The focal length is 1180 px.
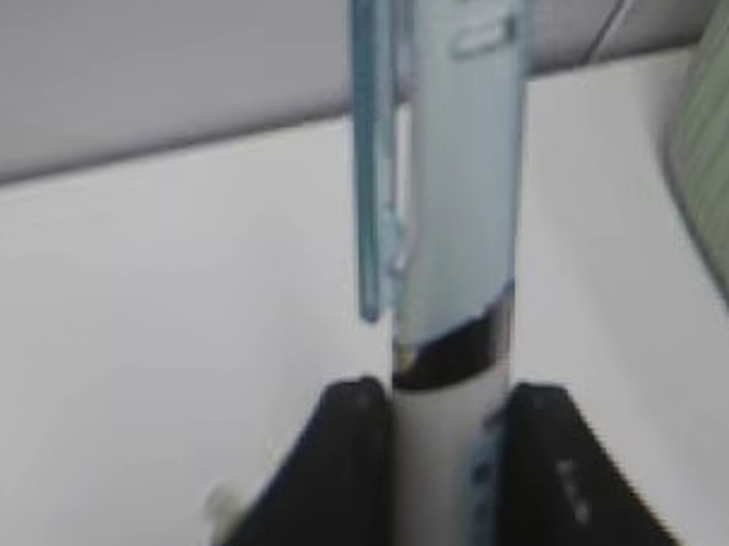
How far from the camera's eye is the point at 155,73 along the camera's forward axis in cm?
37.0

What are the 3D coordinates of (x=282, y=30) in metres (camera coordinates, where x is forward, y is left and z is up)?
(0.373, 0.026, 0.077)

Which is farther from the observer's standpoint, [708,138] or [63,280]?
[708,138]

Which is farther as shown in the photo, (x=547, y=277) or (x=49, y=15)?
(x=547, y=277)

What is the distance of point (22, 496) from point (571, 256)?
0.188 meters

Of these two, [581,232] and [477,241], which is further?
[581,232]

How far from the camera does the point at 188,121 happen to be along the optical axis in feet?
1.299

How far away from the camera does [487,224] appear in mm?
97

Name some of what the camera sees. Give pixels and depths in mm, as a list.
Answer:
- pen (443, 224): 96 mm

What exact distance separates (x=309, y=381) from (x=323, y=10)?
11.6cm

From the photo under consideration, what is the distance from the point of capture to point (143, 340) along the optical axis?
14.12 inches

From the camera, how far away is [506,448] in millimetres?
108

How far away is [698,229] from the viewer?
0.414 m

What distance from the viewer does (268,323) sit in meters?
0.369

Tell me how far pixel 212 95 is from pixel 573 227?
0.431 feet

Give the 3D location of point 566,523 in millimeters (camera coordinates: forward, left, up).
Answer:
(91, -15, -19)

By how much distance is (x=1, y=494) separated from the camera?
0.332 meters
